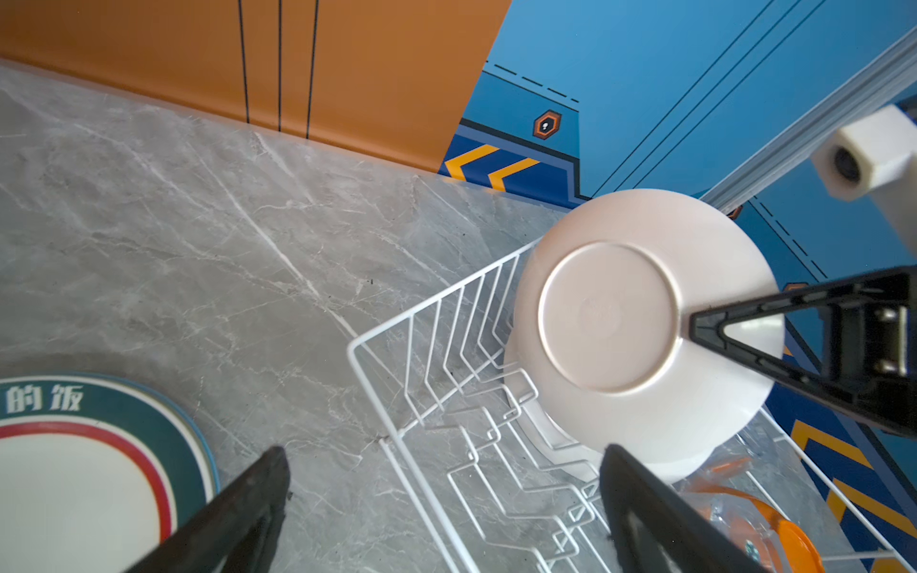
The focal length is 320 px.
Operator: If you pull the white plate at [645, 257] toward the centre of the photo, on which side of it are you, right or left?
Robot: left
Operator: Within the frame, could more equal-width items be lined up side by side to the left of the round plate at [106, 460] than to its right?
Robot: no
